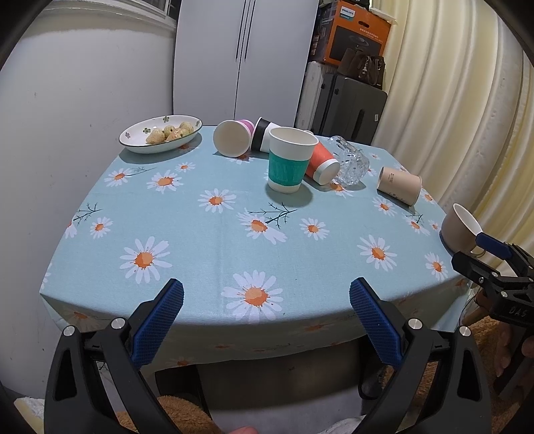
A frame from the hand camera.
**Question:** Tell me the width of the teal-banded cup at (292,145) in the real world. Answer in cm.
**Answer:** 5.9 centimeters

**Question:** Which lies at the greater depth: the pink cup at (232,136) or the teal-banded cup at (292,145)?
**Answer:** the pink cup

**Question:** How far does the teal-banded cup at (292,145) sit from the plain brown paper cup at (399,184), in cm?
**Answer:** 25.1 centimeters

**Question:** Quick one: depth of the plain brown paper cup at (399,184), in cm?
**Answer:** 35.3 centimeters

